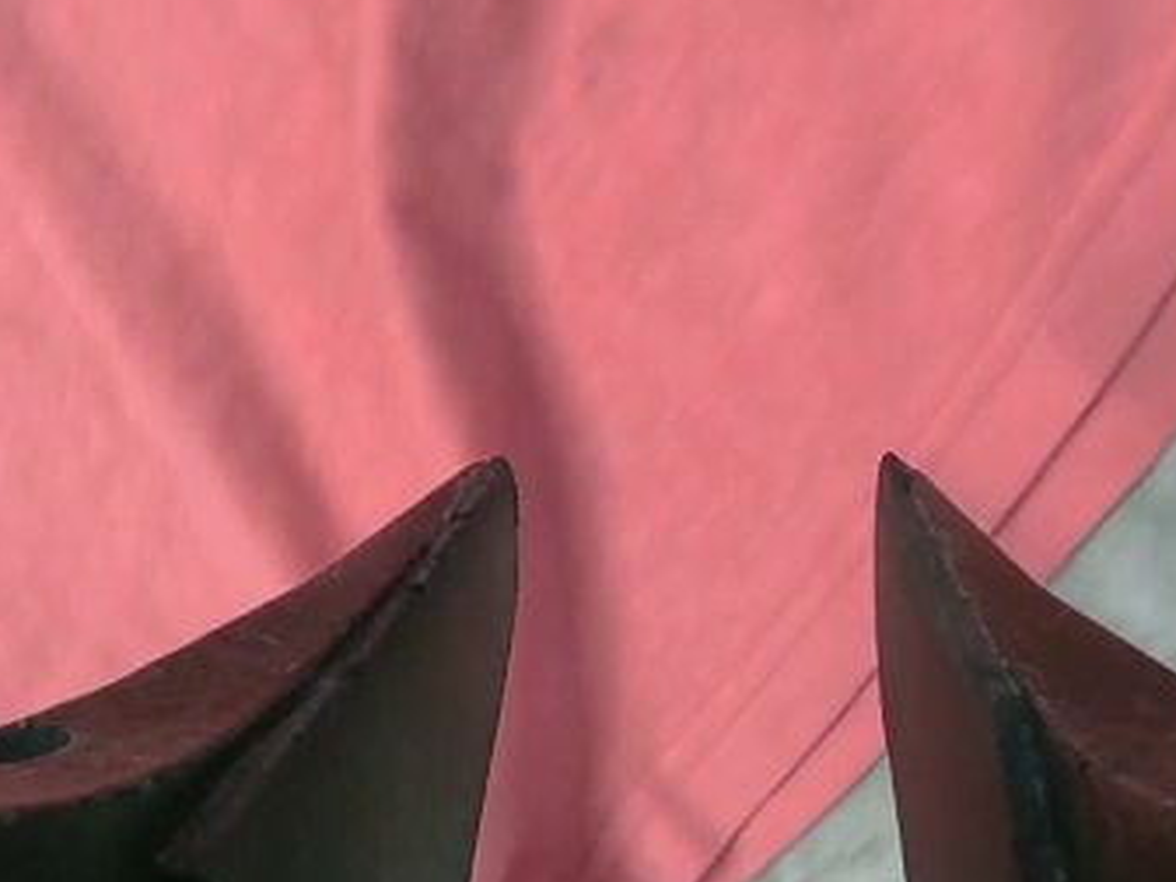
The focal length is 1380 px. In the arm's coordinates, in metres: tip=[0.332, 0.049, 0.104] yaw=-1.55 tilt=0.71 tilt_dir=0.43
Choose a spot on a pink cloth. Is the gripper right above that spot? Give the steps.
Pink cloth: at (278, 5)
Going straight down, the gripper lands at: (887, 317)
Error right in the picture ≈ -0.117 m
Error up in the picture ≈ 0.051 m
Picture right, in the arm's axes = (cos(yaw), sin(yaw)) = (cos(-1.55), sin(-1.55)) = (0.021, -1.000)
Picture up, in the arm's axes = (-sin(yaw), cos(yaw)) = (1.000, 0.021)
Move = error right × picture right + error up × picture up = -0.117 × (0.021, -1.000) + 0.051 × (1.000, 0.021) = (0.049, 0.118) m
Target = tip + move = (0.332, 0.049) + (0.049, 0.118) = (0.381, 0.167) m
Length of the move = √(0.049² + 0.118²) = 0.128 m
Lined up (within 0.02 m)? 0.128 ≥ 0.02, so no
